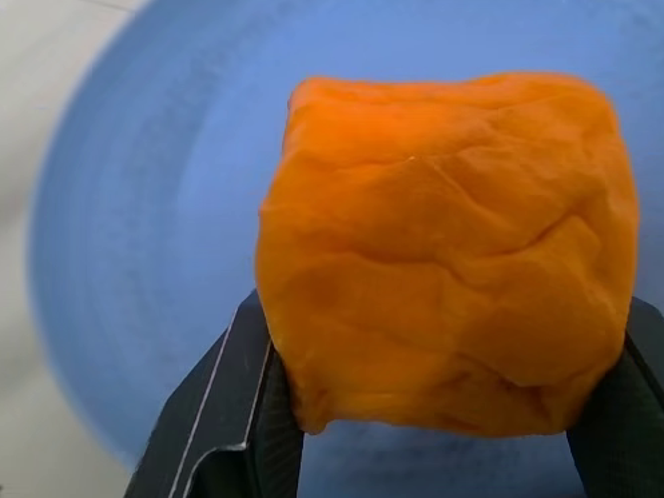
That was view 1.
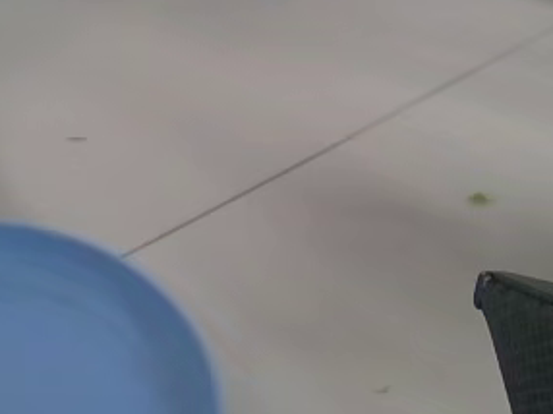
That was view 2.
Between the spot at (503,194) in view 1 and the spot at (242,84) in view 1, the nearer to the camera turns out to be the spot at (503,194) in view 1.
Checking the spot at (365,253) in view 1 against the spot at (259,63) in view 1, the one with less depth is the spot at (365,253) in view 1.
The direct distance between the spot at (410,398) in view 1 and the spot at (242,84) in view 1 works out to 16 cm.
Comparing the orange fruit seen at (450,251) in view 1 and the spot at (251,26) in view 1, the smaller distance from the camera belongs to the orange fruit seen at (450,251) in view 1.
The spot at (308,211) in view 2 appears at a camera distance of 38 cm.
